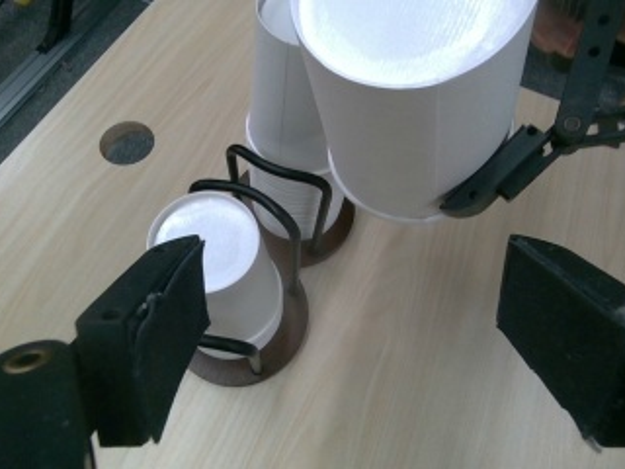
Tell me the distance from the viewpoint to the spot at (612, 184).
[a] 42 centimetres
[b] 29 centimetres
a
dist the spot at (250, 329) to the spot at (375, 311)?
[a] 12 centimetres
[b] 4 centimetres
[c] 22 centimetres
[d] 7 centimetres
a
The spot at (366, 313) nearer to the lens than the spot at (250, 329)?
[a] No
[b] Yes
a
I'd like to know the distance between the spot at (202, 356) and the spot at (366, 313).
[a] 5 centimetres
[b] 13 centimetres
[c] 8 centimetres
b
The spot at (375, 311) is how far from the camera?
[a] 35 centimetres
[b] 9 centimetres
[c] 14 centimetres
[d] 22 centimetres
a
